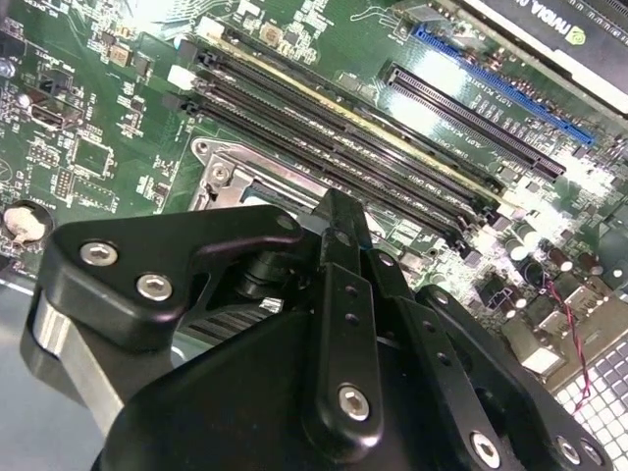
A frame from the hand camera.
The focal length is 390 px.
Query: Okay, pixel (533, 334) versus pixel (190, 267): which one's closer to the camera?
Result: pixel (190, 267)
Query: Pixel (455, 260) is how far from pixel (533, 334) (cm)? Roughly is fine.
Result: approx. 6 cm
Query: Say the depth of pixel (591, 332). Give it in cm. Roughly is fine.
Result: approx. 20 cm
